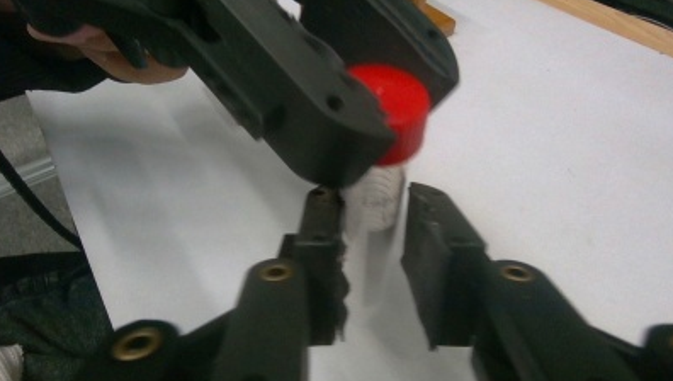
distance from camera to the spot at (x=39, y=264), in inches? 11.8 in
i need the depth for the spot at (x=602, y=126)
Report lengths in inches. 11.5 in
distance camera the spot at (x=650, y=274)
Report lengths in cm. 21.4 cm
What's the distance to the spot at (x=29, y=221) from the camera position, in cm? 98.6 cm
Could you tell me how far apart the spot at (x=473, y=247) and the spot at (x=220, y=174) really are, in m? 0.223 m
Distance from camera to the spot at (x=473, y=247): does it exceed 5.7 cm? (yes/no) yes
